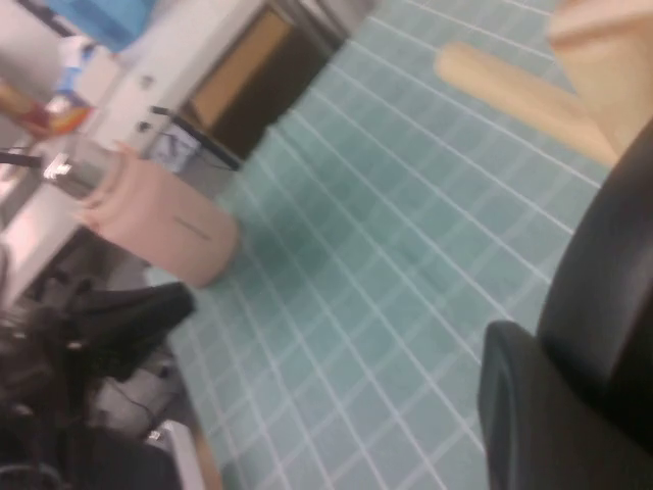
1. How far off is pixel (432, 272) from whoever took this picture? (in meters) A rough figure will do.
0.57 meters
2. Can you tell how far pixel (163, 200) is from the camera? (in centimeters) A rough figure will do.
69 centimeters
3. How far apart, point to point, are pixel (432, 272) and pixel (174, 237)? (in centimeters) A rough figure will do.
31 centimeters
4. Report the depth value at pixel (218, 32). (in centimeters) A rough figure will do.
105 centimeters
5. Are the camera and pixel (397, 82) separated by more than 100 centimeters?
no
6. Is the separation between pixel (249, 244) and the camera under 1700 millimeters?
yes
